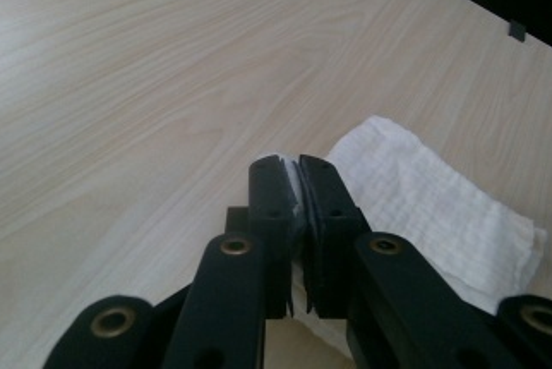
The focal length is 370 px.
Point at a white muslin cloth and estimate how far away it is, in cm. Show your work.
Location: (479, 242)
Edges: (338, 143), (527, 282)
Size in pixels = √((527 − 338)² + (282 − 143)²) = 235 px
Actual size ≈ 14.7 cm
Distance = focal length × actual size / size in pixels = 370 × 14.7 / 235 = 23.1 cm
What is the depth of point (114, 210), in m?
0.192
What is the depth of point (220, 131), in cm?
24.1
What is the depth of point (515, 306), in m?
0.053
